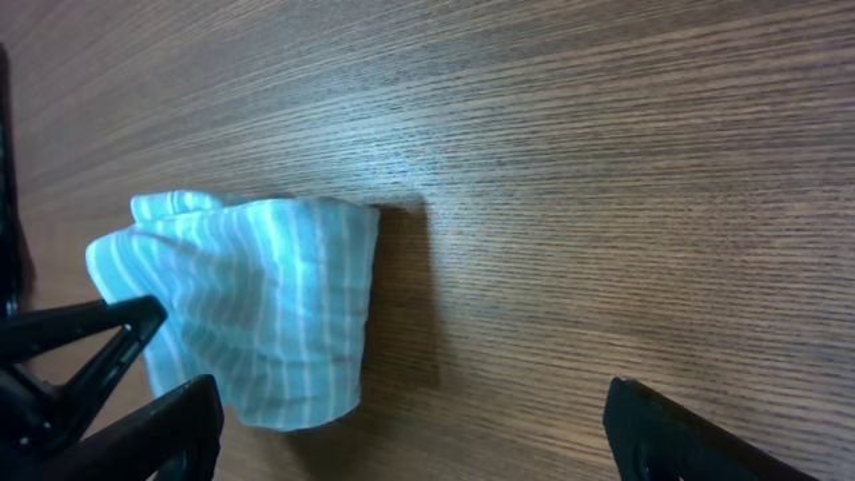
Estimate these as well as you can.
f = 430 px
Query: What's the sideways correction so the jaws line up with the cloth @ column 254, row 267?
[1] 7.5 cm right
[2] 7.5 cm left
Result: 2
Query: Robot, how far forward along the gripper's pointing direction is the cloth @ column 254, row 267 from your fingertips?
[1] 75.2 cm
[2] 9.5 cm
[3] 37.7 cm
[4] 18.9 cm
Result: 2
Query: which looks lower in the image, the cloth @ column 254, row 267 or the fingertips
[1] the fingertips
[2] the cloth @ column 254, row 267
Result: 1
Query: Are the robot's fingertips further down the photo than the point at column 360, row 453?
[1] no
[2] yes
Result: 1
